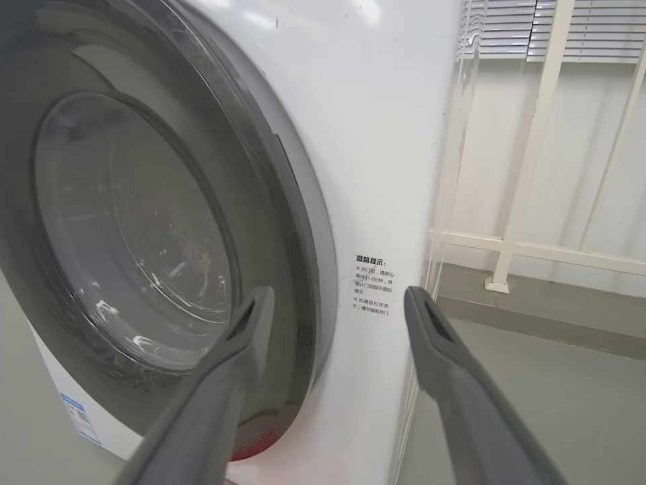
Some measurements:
(1) What's the camera's distance to the small printed notice seen at (374, 286)? Tell me briefly.
Solution: Maybe 0.242 m.
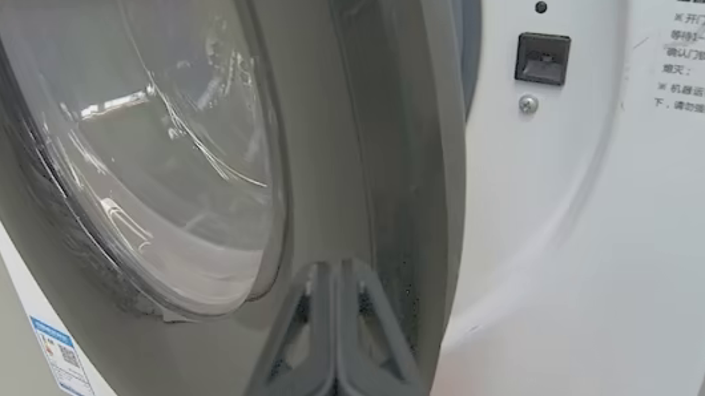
(2) What's the camera's distance to the spot at (490, 307)? Tell me briefly.
Solution: Maybe 0.370 m.
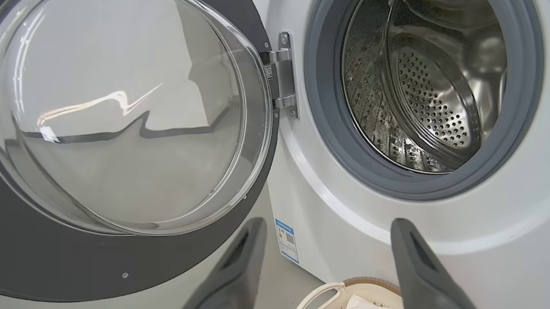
(3) What's the camera's distance to the spot at (541, 153)? Tell me briefly.
Solution: Maybe 0.290 m.
